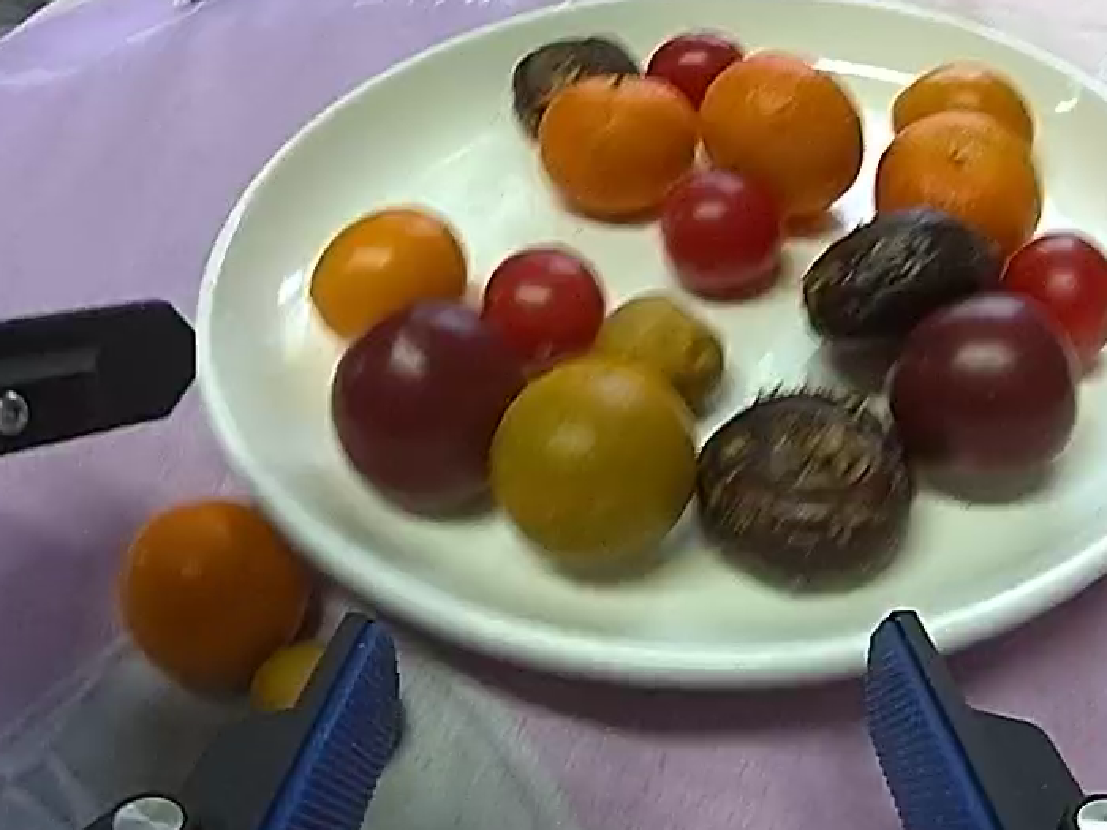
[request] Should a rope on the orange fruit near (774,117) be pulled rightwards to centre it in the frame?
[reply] no
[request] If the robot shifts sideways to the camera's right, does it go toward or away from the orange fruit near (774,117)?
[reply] toward
